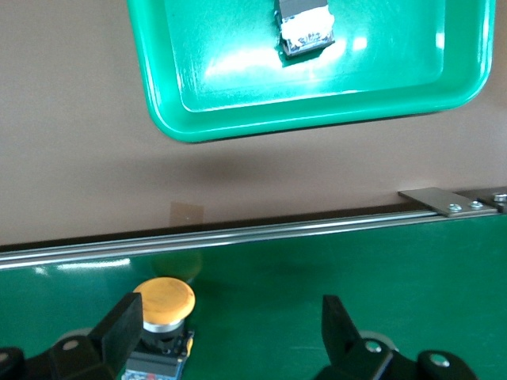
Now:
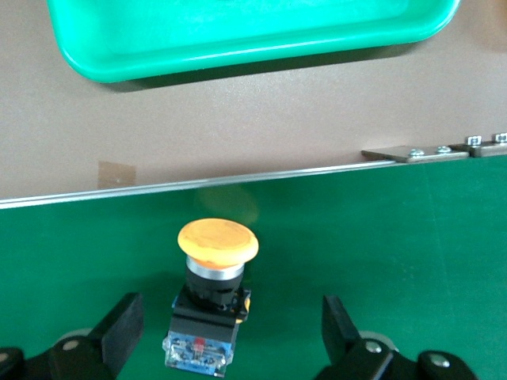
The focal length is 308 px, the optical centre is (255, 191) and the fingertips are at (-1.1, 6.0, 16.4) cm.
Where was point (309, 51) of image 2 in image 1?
[356, 117]
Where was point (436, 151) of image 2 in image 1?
[469, 206]
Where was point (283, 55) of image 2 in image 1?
[333, 121]
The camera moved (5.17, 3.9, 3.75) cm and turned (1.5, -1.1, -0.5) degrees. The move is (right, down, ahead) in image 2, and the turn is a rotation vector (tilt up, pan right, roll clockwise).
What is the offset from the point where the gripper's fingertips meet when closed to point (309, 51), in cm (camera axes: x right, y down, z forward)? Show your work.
In image 1: (356, 117)
Lens distortion: small
With the camera's turn undone = (356, 117) rotated by (-1.5, 1.1, 0.5) degrees = (363, 126)
Shift in y = 126 - 51 = 75 px
Pixels from centre = 126 - 191 = -65 px
Depth = (focal length * move down - pixels from centre * move ahead) / shift = (308 * 3.9 - (-65) * 3.75) / 75 = (1201.2 - (-243.75)) / 75 = 1444.95 / 75 = 19.3 cm
Right of the camera = (x - centre x) * depth / focal length = (309 - 255) * 19.3 / 308 = 3.4 cm
Down from the camera = (y - centre y) * depth / focal length = (51 - 191) * 19.3 / 308 = -8.8 cm
Offset = (right, down, depth) - fingertips = (3.4, -8.8, 19.3) - (-1.1, 6.0, 16.4) = (4.5, -14.8, 2.9) cm
Between the fingers? no
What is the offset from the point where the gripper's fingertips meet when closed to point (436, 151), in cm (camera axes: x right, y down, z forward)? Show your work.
In image 1: (469, 206)
Lens distortion: small
With the camera's turn undone = (469, 206) rotated by (-1.5, 1.1, 0.5) degrees = (478, 216)
Shift in y = 216 - 151 = 65 px
Pixels from centre = 216 - 191 = 25 px
Depth = (focal length * move down - pixels from centre * move ahead) / shift = (308 * 3.9 - 25 * 3.75) / 65 = (1201.2 - 93.75) / 65 = 1107.45 / 65 = 17.0 cm
Right of the camera = (x - centre x) * depth / focal length = (436 - 255) * 17.0 / 308 = 10.0 cm
Down from the camera = (y - centre y) * depth / focal length = (151 - 191) * 17.0 / 308 = -2.2 cm
Offset = (right, down, depth) - fingertips = (10.0, -2.2, 17.0) - (-1.1, 6.0, 16.4) = (11.1, -8.2, 0.6) cm
Between the fingers? no
